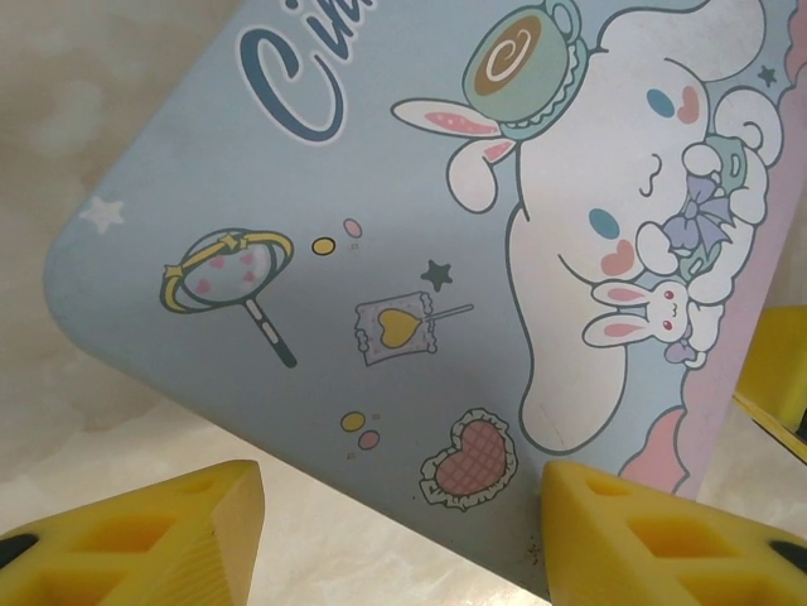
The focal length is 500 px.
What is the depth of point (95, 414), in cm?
13.8
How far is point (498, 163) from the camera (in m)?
0.096
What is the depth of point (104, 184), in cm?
7.7
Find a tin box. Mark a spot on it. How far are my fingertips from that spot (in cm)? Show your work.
Where the fingertips would meet: pixel (399, 488), depth: about 9.4 cm
Tin box: pixel (378, 227), depth: about 8.7 cm
Forward = object depth - fingertip depth = 8.7 - 9.4 = -0.7 cm
Right of the fingertips: about -0.4 cm
Down from the fingertips: about -4.8 cm
Total distance = sqrt(forward^2 + right^2 + down^2) = sqrt((-0.7)^2 + (-0.4)^2 + (-4.8)^2) = 4.9 cm
